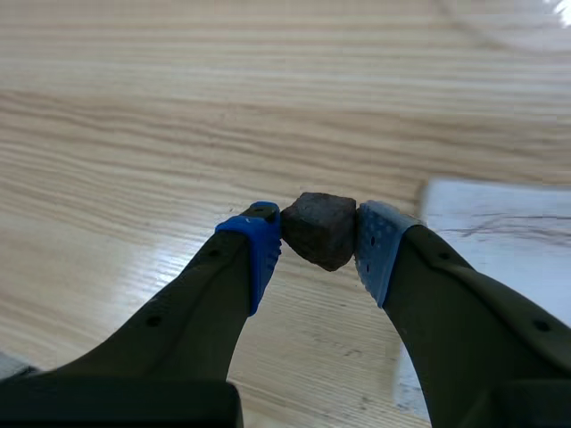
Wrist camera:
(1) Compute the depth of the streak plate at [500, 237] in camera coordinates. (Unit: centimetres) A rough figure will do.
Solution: roughly 12 centimetres
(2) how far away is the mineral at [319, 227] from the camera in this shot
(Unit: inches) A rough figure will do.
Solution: roughly 5 inches
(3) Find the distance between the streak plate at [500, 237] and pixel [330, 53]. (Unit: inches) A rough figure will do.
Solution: roughly 4 inches
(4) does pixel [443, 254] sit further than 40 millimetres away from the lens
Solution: yes
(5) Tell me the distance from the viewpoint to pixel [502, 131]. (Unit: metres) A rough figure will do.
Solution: roughly 0.12 metres
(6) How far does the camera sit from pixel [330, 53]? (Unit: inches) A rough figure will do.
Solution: roughly 6 inches
